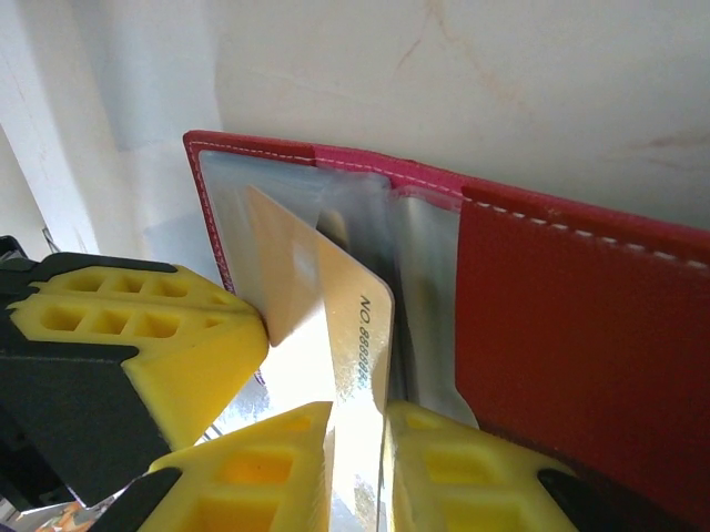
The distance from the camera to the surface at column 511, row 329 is 7.1 centimetres.
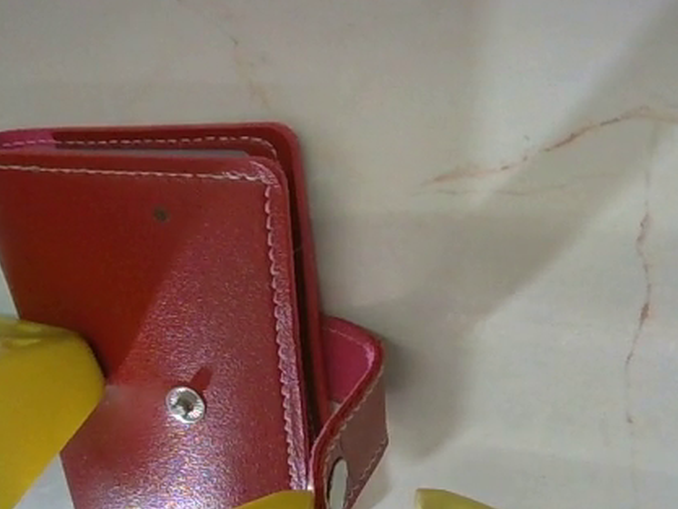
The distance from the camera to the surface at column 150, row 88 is 13.0 centimetres.
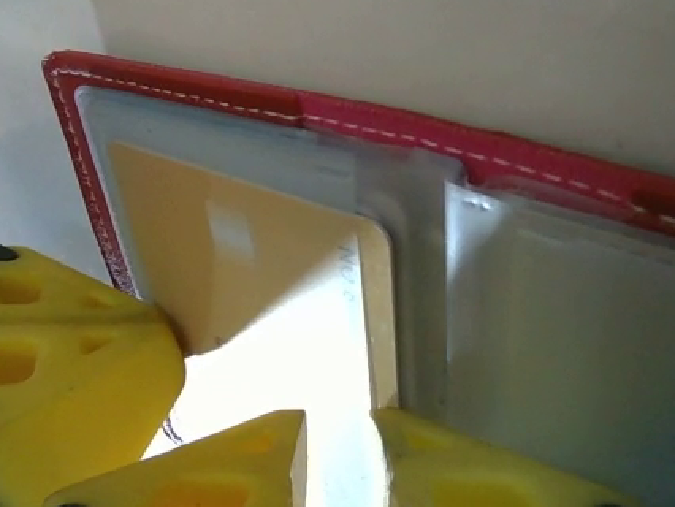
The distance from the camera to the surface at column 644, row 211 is 5.9 centimetres.
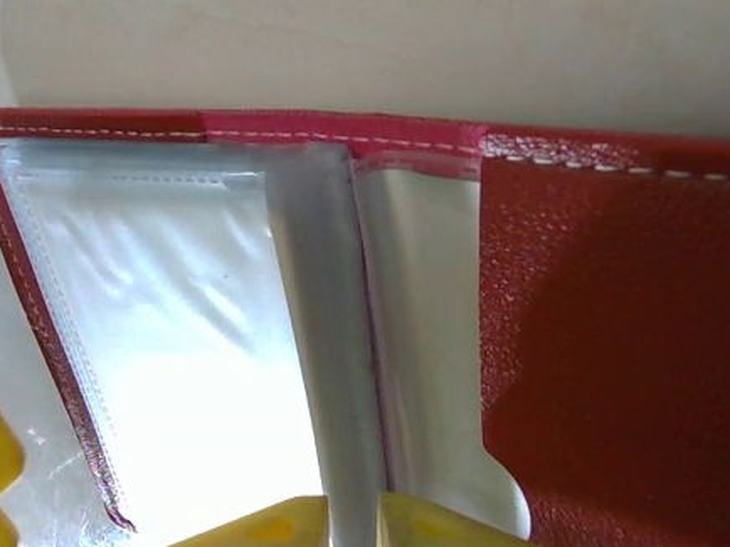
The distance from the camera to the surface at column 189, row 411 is 11.0 centimetres.
